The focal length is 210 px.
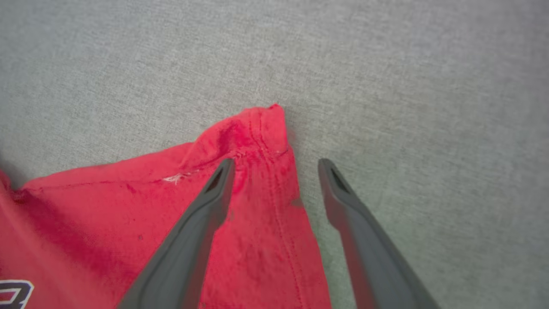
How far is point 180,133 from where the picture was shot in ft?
0.452

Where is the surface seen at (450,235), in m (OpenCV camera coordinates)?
(0.100, 0.047, 0.114)

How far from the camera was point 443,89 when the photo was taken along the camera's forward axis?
0.397 ft

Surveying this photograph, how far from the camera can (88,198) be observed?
14.5cm

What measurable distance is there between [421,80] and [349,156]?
63 millimetres

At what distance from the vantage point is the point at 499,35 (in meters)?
0.121

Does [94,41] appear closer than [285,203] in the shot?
No

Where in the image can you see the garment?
[129,223]

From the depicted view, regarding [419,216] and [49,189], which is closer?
[419,216]

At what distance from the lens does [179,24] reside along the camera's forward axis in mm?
147

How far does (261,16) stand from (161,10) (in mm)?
76

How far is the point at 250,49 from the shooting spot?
13.7cm

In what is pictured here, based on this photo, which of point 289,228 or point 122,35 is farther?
point 122,35

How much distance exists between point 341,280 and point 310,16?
0.166 m

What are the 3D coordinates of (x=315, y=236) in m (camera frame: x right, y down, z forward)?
(0.025, 0.051, 0.126)

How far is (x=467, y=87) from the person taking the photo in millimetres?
120

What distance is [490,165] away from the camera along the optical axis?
11.4cm

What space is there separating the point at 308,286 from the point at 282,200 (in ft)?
0.172
